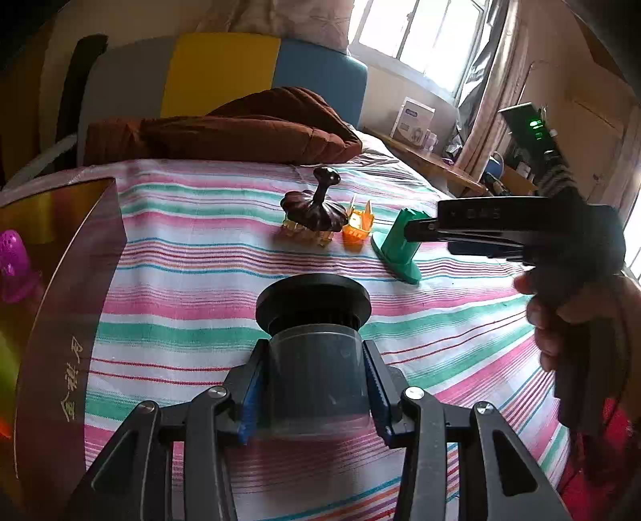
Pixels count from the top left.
Find the striped bedsheet and give the pixel.
=> column 192, row 280
What is the Euclidean distance between the point at column 302, row 157 and the point at column 511, row 360? (Unit: cm) Digits only.
=> 38.3
how far away is the point at column 141, row 389 from the camera in this shot
(Unit: cm) Digits only.
=> 8.9
